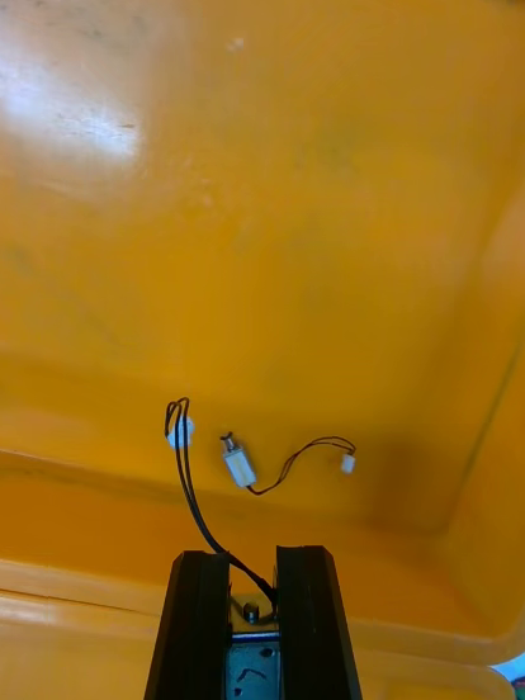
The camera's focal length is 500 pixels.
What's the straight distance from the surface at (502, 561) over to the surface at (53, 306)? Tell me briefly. Between the surface at (502, 561) and the surface at (53, 306), the distance is 0.246m.
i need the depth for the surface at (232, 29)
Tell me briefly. The distance from the camera to the surface at (232, 29) is 0.205m.
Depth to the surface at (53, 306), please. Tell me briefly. In camera coordinates, the surface at (53, 306) has a depth of 0.233m.
